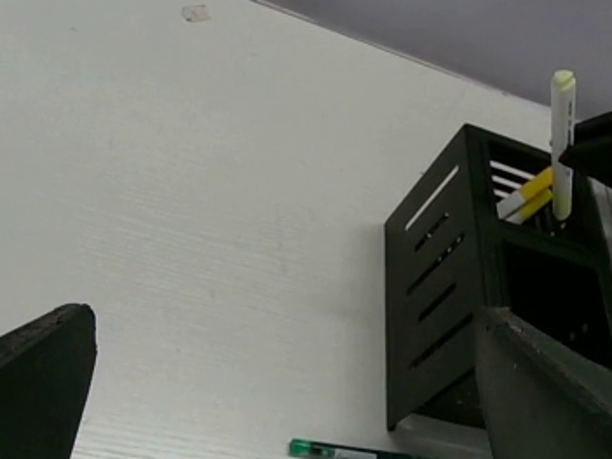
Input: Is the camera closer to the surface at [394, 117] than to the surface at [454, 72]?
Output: yes
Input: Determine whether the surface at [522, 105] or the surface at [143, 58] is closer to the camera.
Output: the surface at [143, 58]
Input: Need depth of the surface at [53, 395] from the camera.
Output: 125 millimetres
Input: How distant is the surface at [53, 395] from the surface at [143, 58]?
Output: 515 millimetres
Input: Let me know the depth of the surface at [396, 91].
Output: 712 millimetres
